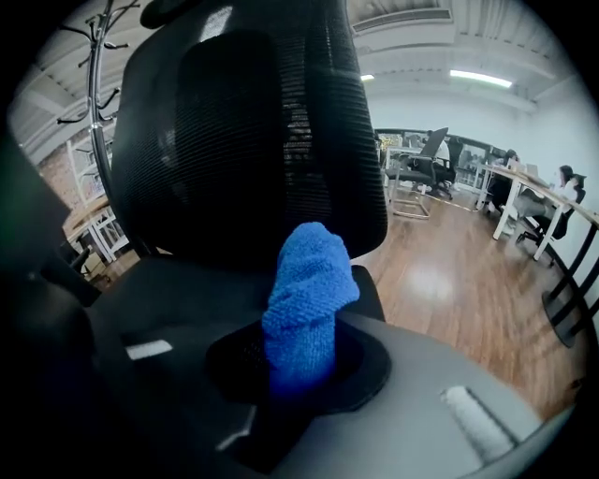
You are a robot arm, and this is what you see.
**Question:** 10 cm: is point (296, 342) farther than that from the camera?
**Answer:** no

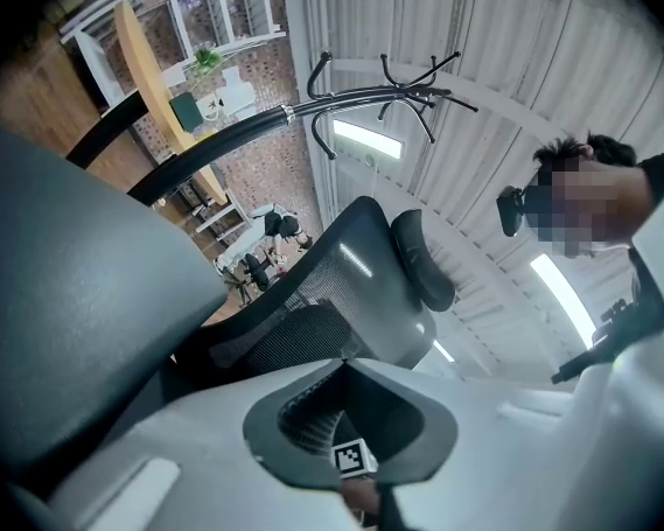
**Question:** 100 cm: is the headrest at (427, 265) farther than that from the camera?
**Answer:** no

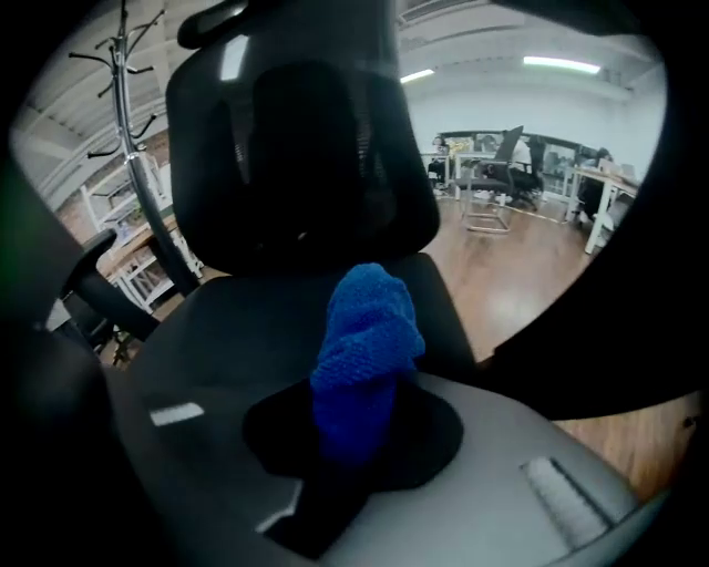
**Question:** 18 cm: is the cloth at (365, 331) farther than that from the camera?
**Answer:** no

